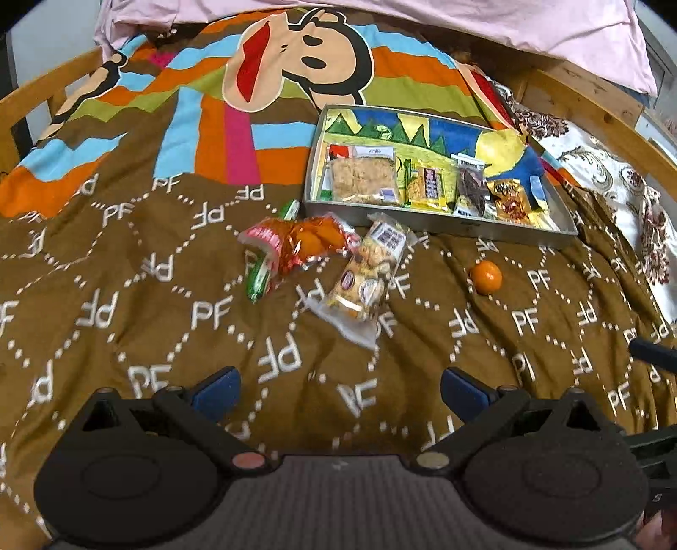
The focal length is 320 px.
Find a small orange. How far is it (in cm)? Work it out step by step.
Location: (486, 277)
Endpoints: (480, 261), (494, 293)
Span in pixels = √((494 − 480)² + (293 − 261)²) = 35 px
True span ≈ 3.4 cm
Distance from the camera = focal length × true span ÷ span in pixels = 320 × 3.4 ÷ 35 = 31.1 cm
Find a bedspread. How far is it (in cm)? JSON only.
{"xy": [169, 317], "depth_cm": 20.8}
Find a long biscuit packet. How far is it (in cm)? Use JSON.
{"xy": [365, 277], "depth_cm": 24.6}
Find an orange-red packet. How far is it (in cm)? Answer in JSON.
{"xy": [308, 241], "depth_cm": 27.3}
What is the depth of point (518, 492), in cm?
4.4
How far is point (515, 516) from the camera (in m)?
0.038
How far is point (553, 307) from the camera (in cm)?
28.6
